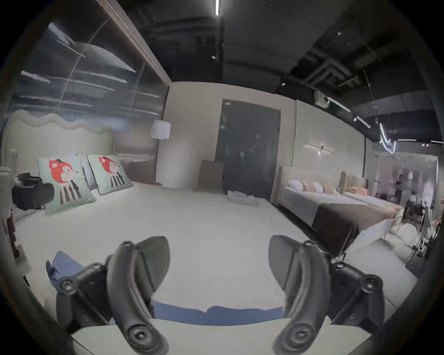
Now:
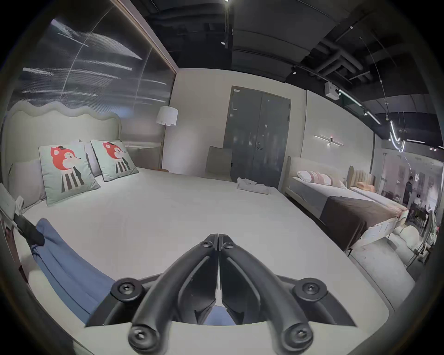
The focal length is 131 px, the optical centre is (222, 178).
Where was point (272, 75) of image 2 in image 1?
[263, 87]
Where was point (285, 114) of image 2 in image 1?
[275, 125]
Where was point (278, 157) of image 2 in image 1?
[270, 167]
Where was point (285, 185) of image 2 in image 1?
[277, 195]
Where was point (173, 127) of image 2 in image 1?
[166, 141]
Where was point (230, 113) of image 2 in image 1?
[221, 126]
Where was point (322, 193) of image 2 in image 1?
[313, 201]
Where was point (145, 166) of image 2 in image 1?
[139, 179]
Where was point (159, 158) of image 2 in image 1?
[152, 172]
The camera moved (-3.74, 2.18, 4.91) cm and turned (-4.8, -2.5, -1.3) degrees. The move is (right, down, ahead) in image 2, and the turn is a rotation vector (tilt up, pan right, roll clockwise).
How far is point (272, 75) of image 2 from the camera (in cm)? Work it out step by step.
Same point in image 1: (263, 87)
Lens distortion: too large to triangulate
Depth by eye ≈ 229.0 cm
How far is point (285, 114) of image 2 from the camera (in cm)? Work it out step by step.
Same point in image 1: (275, 125)
Lens distortion: too large to triangulate
Depth by eye ≈ 263.3 cm
